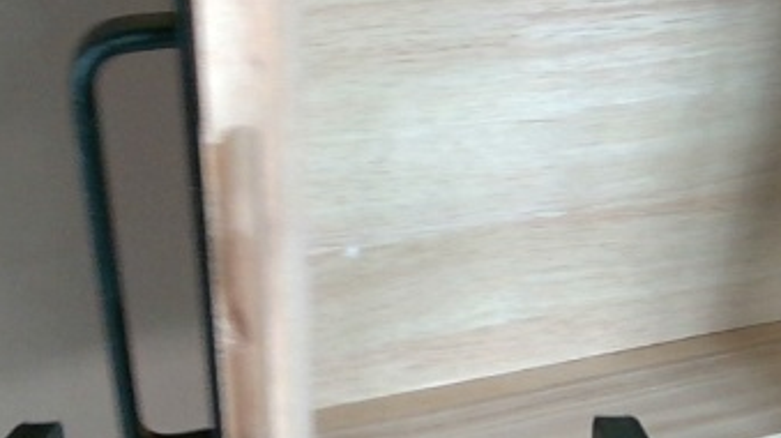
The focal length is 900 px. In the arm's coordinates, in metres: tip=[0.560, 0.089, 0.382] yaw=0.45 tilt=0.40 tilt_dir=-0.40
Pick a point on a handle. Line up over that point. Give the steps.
Handle: pixel (123, 35)
Going straight down, the gripper lands at: (260, 189)
Offset right in the image ≈ -0.029 m
Offset up in the image ≈ 0.028 m
Image right, in the arm's axes = (cos(yaw), sin(yaw)) = (cos(0.45), sin(0.45)) = (0.900, 0.435)
Image up, in the arm's axes = (-sin(yaw), cos(yaw)) = (-0.435, 0.900)
Move = offset right · image right + offset up · image up = -0.029 · (0.900, 0.435) + 0.028 · (-0.435, 0.900) = (-0.038, 0.013) m
Target = tip + move = (0.560, 0.089) + (-0.038, 0.013) = (0.522, 0.102) m
Distance to move = √((-0.038)² + 0.013²) = 0.040 m
Lined up to begin with (within 0.02 m)? 0.040 ≥ 0.02, so no
